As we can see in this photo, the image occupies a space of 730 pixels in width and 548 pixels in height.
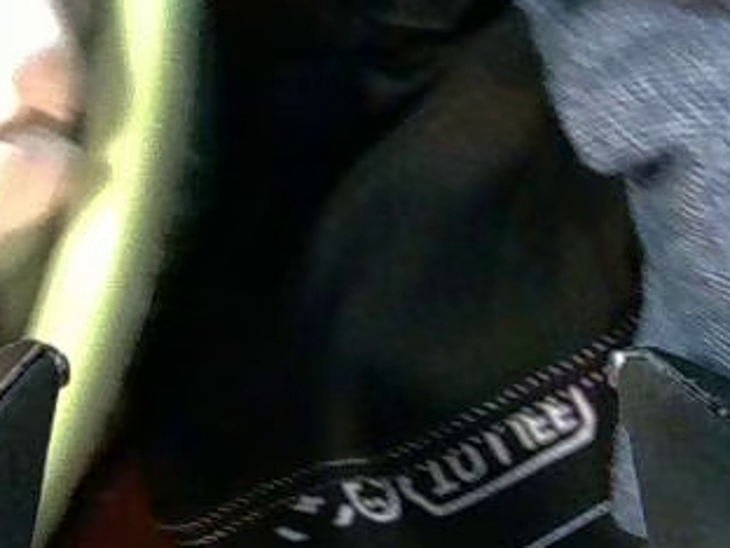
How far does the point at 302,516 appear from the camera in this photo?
210 millimetres

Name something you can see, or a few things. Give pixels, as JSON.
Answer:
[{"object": "pale green hanger", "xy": [120, 162]}]

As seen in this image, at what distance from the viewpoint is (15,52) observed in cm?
11.6

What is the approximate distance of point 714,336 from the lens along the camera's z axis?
120 mm

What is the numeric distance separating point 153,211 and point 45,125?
22 mm

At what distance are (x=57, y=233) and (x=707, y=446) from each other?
0.093 metres

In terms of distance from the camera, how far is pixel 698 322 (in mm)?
122

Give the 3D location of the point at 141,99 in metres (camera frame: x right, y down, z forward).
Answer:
(-0.033, -0.026, 0.138)

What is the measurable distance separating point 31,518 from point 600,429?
0.114 meters

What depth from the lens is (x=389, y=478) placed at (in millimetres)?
199

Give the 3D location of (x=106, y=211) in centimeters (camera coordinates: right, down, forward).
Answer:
(-3.8, -0.9, 13.9)

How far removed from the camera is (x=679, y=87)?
0.113 m

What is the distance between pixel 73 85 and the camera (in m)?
0.130

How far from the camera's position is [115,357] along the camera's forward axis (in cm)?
14.3

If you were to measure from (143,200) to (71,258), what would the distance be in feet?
0.046
